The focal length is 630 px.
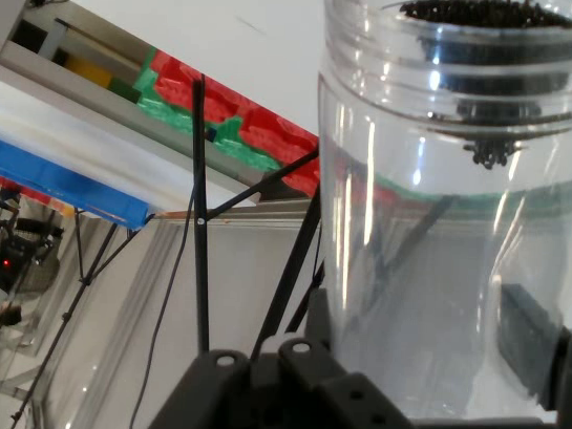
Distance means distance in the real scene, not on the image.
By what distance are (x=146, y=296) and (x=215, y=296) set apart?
0.867 metres

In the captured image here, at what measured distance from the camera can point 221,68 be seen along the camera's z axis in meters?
0.642

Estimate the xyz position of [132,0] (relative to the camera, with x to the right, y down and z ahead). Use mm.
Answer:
(-135, -189, 565)

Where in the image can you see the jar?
[459,198]

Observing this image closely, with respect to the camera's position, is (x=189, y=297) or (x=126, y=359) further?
(x=126, y=359)

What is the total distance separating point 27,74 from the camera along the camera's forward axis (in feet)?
3.705

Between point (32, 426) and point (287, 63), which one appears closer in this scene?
point (287, 63)

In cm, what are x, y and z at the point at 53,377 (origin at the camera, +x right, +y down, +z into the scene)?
(-147.4, 103.2, 410.2)

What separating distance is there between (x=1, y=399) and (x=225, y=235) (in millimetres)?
3574

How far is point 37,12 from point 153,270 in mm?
1173

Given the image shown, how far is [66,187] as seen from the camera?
81.63 inches

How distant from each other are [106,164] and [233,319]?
58.8cm

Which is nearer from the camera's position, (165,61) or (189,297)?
(165,61)

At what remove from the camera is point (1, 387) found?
4830mm

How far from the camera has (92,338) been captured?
3571 mm

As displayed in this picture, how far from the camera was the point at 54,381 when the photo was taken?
13.236 feet

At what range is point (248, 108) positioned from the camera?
3.177 ft

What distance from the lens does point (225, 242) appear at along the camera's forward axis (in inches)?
86.02
